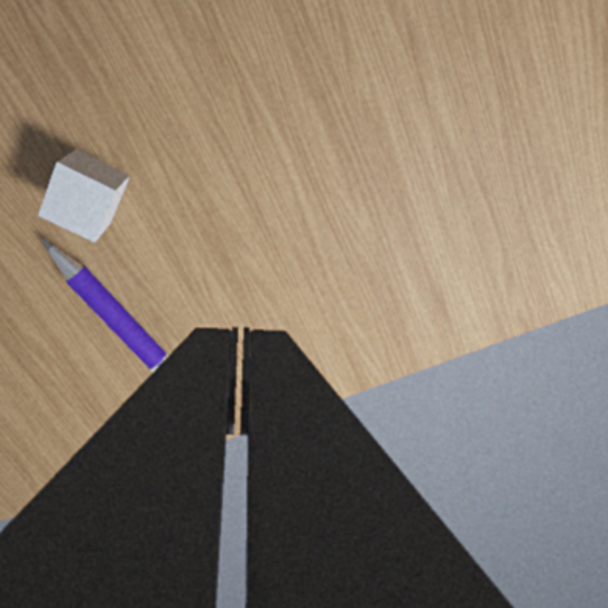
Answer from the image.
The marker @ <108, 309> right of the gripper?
No.

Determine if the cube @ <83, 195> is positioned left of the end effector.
Yes.

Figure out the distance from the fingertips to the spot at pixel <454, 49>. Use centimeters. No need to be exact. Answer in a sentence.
The straight-line distance between the gripper tips and the spot at pixel <454, 49> is 29 cm.

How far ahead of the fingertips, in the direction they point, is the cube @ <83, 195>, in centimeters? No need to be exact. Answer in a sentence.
The approach depth from the fingertips to the cube @ <83, 195> is about 24 cm.

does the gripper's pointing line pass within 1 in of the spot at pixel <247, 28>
No.

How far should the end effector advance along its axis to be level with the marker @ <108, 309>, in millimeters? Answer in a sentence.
In the pointing direction, the distance still to close between the jaws and the marker @ <108, 309> is 259 mm.

